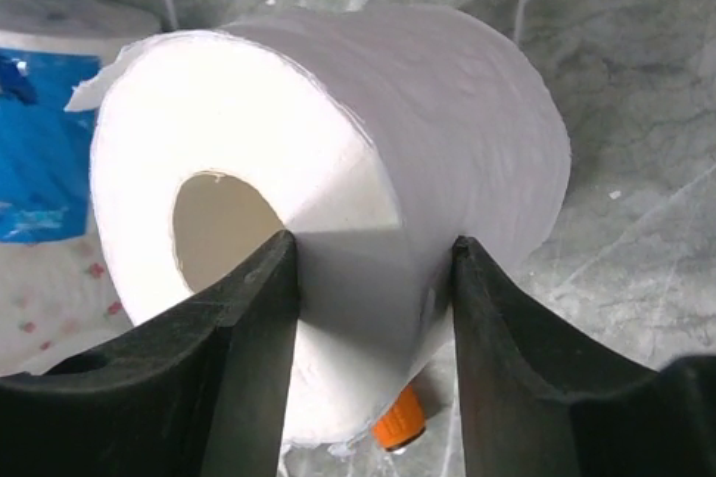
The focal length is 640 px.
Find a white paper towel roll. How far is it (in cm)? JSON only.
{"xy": [414, 140], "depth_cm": 13.7}
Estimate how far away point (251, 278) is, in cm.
11.0
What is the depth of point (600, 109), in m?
0.233
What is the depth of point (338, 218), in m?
0.133
